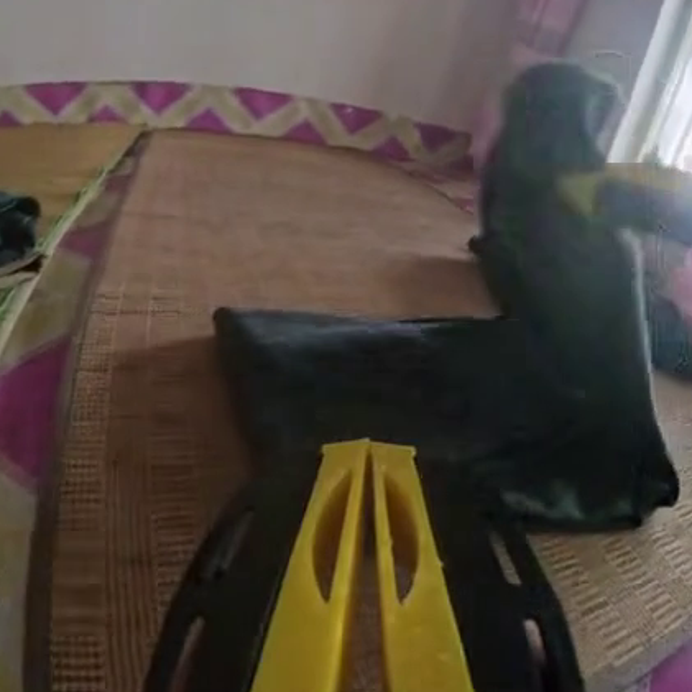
(1) How much more distant from the viewpoint is point (369, 303) than point (528, 475)?
Solution: 29.5 cm
(2) How much more distant from the viewpoint is point (686, 104) than point (646, 636)?
Solution: 123.1 cm
(3) How much more distant from the viewpoint is point (129, 148) than point (449, 237)?
Solution: 25.3 cm
(4) How far is point (240, 362) from where the picture was taken?
Solution: 43.4 cm
(5) Point (369, 303) to point (240, 362), how far?
Solution: 27.4 cm
